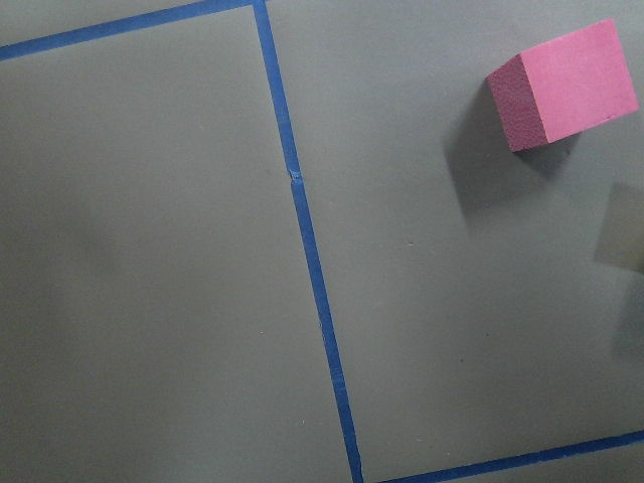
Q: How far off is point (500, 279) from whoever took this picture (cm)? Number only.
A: 36.5
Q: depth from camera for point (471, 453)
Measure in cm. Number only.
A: 37.9
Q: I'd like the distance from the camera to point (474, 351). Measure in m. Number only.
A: 0.371
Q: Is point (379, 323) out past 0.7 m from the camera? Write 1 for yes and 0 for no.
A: 0
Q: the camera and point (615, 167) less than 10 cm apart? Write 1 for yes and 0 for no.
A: 0
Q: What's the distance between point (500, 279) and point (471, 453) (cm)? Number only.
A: 14.4
